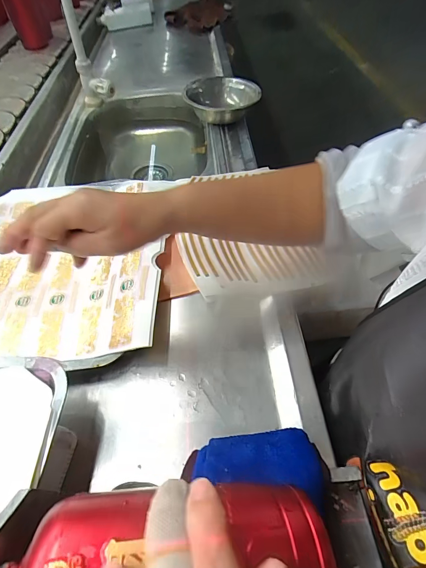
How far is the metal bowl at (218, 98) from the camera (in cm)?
71.8
